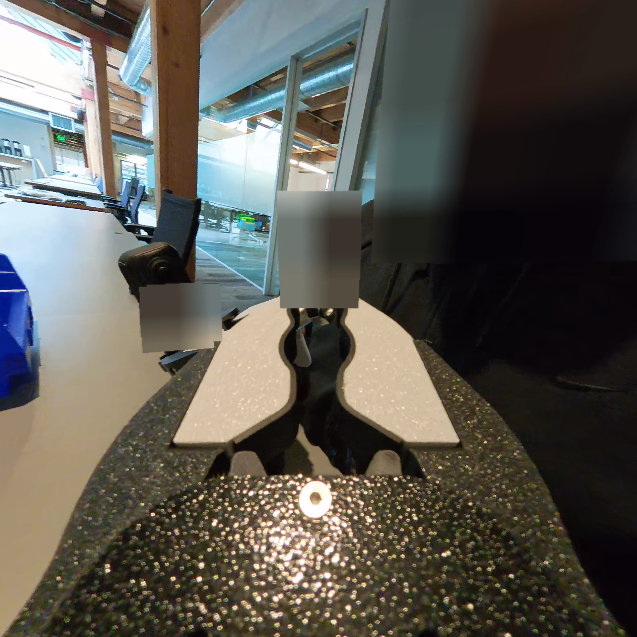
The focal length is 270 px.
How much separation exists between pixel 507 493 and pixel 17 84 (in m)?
7.226

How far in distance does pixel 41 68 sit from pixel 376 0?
558.6 cm

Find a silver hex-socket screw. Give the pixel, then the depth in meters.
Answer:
(315, 498), 0.052 meters

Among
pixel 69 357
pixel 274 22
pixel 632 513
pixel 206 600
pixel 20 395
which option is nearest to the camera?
pixel 206 600

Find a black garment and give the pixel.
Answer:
(517, 344)

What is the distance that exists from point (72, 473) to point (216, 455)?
25.4cm

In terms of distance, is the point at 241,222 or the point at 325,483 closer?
the point at 325,483

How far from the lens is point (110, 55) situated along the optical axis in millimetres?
4366

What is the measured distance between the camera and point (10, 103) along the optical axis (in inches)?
166.45

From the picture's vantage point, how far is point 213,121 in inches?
169.95

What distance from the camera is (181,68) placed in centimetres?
124.9

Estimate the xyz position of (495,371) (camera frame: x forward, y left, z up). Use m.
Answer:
(0.209, -0.139, -0.042)

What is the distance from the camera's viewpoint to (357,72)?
6.371 feet

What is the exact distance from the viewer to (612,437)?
16.9cm

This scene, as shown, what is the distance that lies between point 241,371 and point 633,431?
0.241 metres

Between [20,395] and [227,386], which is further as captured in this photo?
[20,395]

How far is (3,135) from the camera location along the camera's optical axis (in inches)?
167.30

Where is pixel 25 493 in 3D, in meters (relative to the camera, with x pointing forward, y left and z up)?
(0.198, 0.217, -0.130)

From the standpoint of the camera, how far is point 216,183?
13.627ft
